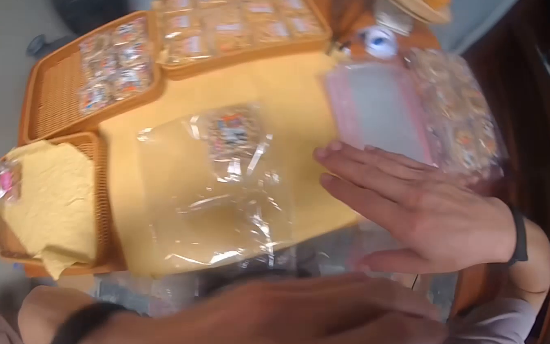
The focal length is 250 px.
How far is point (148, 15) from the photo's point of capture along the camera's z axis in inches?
16.37

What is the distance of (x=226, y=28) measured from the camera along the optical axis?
430 millimetres

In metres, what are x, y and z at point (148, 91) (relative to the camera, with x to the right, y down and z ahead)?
(-0.222, -0.148, 0.392)

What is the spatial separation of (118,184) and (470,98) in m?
0.718

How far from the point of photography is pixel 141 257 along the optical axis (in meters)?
0.365

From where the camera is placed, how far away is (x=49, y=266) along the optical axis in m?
0.279

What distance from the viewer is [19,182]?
0.331 metres

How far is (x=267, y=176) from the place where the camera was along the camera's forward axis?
0.409 meters

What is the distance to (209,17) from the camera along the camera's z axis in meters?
0.439

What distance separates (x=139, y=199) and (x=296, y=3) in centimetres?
51.4

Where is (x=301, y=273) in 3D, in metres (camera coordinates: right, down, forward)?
(0.063, 0.221, 0.519)

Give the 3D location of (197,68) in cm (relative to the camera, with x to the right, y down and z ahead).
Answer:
(-13.6, -18.9, 41.2)

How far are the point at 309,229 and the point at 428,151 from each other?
0.297 metres

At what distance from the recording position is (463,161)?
1.270 feet

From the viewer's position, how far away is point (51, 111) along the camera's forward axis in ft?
1.242
